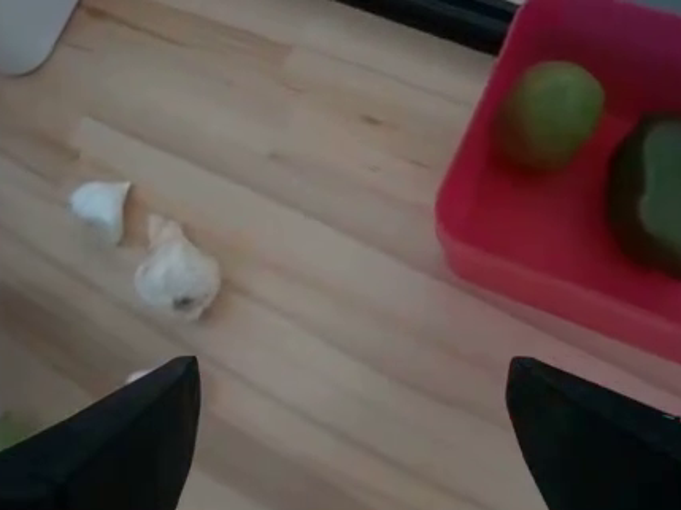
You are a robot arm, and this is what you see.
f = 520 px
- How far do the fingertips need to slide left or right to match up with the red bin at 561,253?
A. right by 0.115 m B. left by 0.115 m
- A.
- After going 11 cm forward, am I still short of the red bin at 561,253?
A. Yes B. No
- A.
